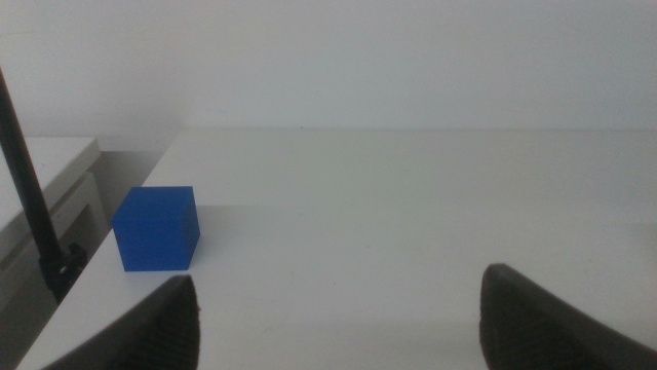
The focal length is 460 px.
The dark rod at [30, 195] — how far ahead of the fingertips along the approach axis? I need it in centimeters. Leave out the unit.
31.1

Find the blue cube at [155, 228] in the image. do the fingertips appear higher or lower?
lower

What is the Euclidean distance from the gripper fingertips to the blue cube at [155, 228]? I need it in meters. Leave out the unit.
0.283

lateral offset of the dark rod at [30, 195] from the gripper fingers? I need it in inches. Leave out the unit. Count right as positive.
-11.2

